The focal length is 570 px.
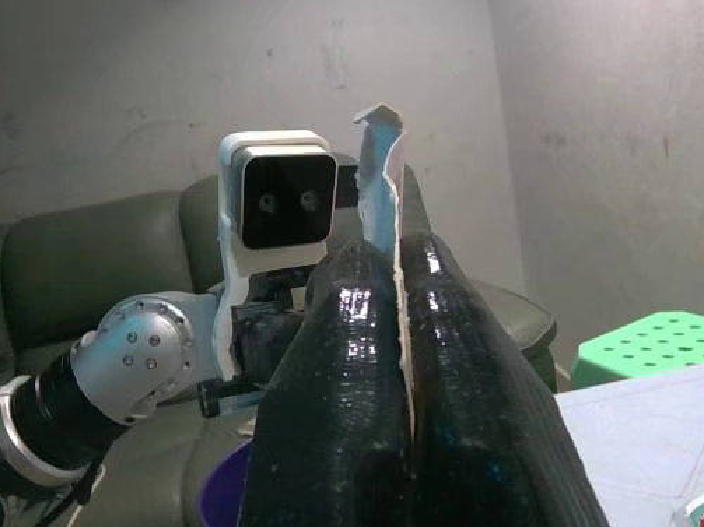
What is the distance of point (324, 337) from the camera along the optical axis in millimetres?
67

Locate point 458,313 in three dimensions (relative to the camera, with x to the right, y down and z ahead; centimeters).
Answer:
(1.3, 0.6, 7.1)

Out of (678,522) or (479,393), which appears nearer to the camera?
(479,393)

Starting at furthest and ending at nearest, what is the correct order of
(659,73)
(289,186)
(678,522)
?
1. (659,73)
2. (678,522)
3. (289,186)

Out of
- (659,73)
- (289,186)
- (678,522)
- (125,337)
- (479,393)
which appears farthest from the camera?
(659,73)

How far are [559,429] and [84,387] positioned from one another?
1.018 ft

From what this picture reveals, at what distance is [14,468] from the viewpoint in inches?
12.38

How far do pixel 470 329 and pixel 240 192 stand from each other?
0.166 meters

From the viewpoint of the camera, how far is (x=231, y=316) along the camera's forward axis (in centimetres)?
25.5

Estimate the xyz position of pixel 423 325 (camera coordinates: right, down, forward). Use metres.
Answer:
(0.009, 0.008, 0.071)

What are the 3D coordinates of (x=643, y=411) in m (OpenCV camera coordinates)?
(0.287, 0.146, 0.567)

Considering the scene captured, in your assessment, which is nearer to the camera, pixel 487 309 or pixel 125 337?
pixel 487 309

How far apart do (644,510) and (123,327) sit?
39.5 centimetres

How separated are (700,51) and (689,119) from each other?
0.125 m

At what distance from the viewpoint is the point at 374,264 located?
80mm

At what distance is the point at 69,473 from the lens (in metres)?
0.330

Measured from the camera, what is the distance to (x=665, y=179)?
1144mm

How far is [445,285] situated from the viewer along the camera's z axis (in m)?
0.077

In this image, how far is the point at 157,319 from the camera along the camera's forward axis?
1.023ft

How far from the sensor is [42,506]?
0.340 meters

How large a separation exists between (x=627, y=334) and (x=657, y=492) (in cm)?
63.9

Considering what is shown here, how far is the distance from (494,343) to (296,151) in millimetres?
170
